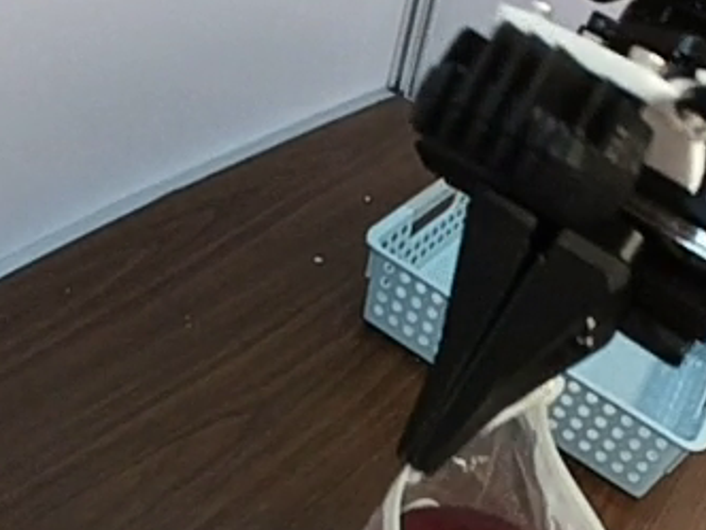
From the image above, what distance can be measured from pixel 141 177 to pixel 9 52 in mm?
210

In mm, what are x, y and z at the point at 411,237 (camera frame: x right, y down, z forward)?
(49, -23, 595)

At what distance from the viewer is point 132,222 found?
2.094 ft

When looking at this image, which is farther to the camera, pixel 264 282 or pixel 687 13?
pixel 264 282

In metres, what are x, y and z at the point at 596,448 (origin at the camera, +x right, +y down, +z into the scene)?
(0.177, 0.132, 0.487)

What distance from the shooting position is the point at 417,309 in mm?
534

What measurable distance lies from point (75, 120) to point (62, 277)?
0.135m

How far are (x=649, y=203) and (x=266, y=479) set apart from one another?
0.356 m

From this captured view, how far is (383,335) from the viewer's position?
22.86 inches

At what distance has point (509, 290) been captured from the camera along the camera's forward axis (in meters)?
0.182

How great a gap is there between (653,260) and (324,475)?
0.340 m

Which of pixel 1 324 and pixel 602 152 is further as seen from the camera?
pixel 1 324

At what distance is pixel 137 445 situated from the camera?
1.519ft

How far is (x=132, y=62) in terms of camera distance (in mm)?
597

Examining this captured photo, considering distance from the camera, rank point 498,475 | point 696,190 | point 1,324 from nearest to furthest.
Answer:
point 696,190 < point 498,475 < point 1,324

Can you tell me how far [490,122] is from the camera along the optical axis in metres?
0.111

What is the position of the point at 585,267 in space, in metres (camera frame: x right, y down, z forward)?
(0.058, 0.000, 0.171)

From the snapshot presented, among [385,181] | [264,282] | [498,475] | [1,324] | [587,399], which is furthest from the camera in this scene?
[385,181]

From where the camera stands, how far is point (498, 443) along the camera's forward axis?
8.90 inches

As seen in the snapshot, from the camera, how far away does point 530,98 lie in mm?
108

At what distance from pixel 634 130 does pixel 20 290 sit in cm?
54.9

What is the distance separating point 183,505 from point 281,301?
205mm

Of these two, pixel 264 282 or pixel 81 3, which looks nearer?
pixel 81 3
